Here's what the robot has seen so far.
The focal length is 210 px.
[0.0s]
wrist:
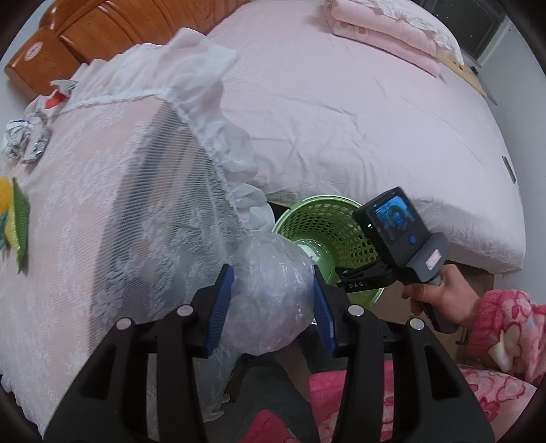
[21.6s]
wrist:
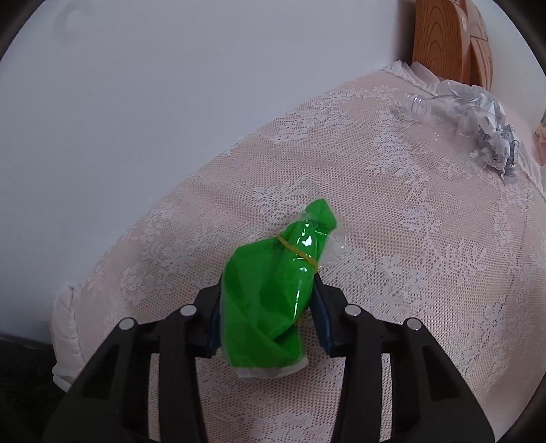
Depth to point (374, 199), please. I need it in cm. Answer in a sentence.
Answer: I'd estimate 14 centimetres.
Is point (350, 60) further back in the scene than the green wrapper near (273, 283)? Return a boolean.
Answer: true
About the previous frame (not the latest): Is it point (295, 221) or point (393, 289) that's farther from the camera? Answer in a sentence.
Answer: My answer is point (393, 289).
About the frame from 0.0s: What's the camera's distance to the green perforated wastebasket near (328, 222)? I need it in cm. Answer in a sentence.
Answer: The camera is 54 centimetres from the green perforated wastebasket near (328, 222).
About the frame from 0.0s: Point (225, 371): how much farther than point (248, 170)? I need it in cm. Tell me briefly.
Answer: Roughly 20 centimetres.
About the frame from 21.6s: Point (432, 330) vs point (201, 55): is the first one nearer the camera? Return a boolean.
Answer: true
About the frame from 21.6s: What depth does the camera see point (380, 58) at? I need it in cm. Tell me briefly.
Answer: Around 21 centimetres.
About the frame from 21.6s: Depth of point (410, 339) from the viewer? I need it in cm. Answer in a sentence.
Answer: The camera is 6 centimetres from point (410, 339).
